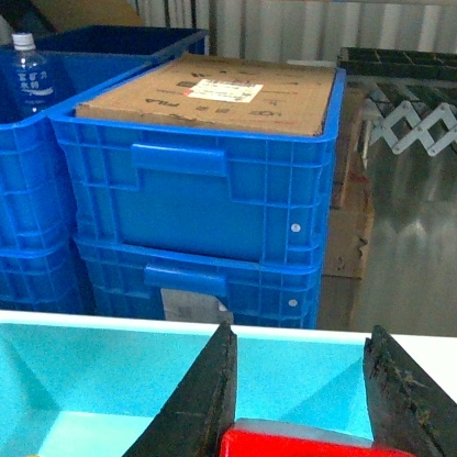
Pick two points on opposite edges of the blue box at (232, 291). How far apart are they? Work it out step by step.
Real size ≈ 30.9 cm
Endpoints: (89, 276), (318, 300)
Size in pixels = √((318 − 89)² + (300 − 276)²) = 230 px
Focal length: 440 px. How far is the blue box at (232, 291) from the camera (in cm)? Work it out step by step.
Depth = focal length × real size / size in pixels = 440 × 30.9 / 230 = 59.1 cm
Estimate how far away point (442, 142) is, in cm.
135.2
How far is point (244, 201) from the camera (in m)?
0.490
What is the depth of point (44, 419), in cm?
39.0
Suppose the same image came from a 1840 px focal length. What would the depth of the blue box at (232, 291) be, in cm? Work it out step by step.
Depth = focal length × real size / size in pixels = 1840 × 30.9 / 230 = 247.2 cm
